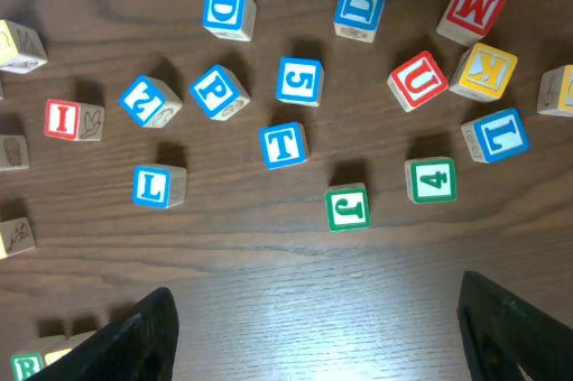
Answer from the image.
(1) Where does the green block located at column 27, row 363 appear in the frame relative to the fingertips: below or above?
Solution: below
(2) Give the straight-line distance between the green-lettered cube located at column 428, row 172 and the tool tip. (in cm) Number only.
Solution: 18.7
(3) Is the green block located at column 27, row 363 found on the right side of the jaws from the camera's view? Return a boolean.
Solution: false
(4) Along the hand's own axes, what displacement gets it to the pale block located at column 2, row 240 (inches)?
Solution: 10.3 left, 4.1 down, 7.2 forward
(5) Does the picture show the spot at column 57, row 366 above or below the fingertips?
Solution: below
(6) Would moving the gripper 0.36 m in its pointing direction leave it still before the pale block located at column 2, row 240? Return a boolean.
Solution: false
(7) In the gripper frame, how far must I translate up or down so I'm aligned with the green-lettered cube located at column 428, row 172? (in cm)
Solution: 3.2 down
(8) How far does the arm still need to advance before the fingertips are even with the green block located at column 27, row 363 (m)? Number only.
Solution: 0.145
